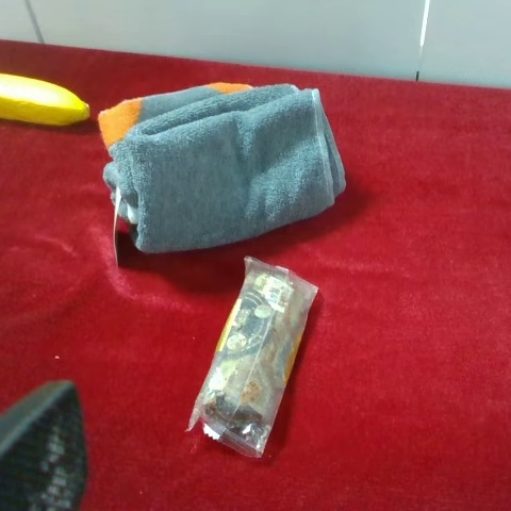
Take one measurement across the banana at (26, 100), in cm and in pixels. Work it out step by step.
True size ≈ 3.9 cm
Opposite edges: (25, 121), (29, 77)
Apparent size = sqrt((29 - 25)^2 + (121 - 77)^2) = 44 px
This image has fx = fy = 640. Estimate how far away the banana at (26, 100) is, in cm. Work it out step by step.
Depth = focal length * true size / apparent size = 640 * 3.9 / 44 = 56.7 cm
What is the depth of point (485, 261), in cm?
49.9
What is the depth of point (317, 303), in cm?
47.1
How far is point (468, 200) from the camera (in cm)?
54.3
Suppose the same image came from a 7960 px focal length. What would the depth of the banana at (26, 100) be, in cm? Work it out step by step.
Depth = focal length * true size / apparent size = 7960 * 3.9 / 44 = 705.5 cm
